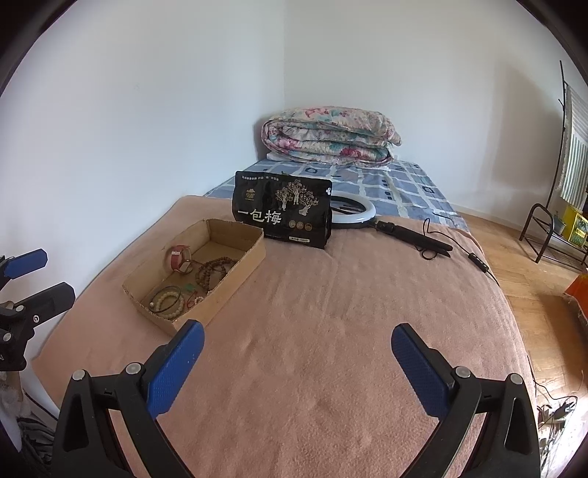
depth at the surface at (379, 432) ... 19.7 cm
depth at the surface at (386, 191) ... 85.7 cm
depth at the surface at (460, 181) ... 135.3 cm
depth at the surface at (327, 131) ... 105.1 cm
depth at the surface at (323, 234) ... 48.0 cm
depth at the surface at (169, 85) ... 48.3 cm
